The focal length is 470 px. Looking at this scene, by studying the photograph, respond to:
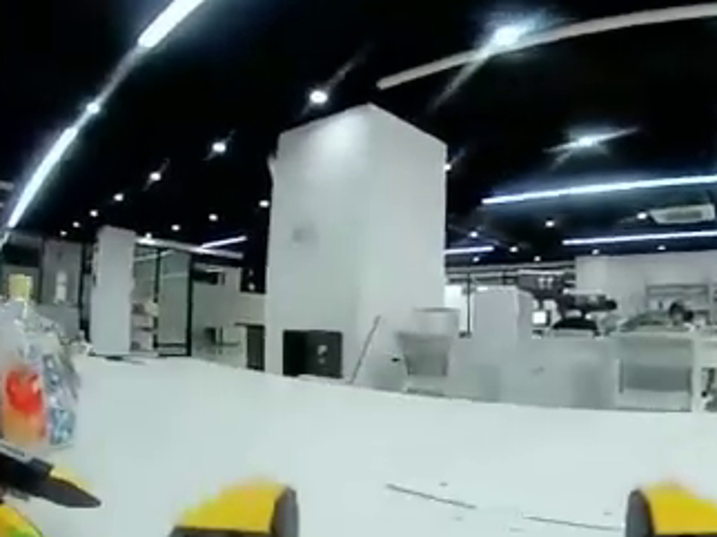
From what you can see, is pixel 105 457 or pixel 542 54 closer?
pixel 105 457

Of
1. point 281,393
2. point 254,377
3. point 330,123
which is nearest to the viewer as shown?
point 281,393

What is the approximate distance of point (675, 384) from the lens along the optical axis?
1673mm

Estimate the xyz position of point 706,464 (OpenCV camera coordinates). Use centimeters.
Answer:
(44.7, 26.9, 45.8)

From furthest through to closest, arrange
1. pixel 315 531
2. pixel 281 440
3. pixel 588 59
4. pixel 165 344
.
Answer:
1. pixel 165 344
2. pixel 588 59
3. pixel 281 440
4. pixel 315 531

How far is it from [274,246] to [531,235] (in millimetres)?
2651

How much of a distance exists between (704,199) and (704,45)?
254.0 cm

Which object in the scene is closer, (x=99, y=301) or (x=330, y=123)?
(x=330, y=123)

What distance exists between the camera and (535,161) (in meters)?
4.395

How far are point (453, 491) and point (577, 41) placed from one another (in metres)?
3.051

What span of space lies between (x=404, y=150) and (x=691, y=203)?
10.923 ft

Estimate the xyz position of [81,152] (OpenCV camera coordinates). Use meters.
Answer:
(-3.152, -1.238, 4.476)

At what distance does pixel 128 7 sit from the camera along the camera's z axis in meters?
2.441

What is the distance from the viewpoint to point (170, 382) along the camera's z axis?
1.281 m

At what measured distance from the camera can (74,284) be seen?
226.07 inches

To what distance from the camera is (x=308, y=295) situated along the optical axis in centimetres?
327.5

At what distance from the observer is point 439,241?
3736mm

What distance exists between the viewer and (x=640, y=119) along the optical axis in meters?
3.300

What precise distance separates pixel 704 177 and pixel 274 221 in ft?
13.534

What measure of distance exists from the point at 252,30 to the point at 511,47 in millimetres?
1665

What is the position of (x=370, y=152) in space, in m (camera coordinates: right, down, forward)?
(0.069, -0.786, 3.150)

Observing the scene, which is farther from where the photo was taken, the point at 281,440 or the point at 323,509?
the point at 281,440

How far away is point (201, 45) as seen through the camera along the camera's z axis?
2923 mm
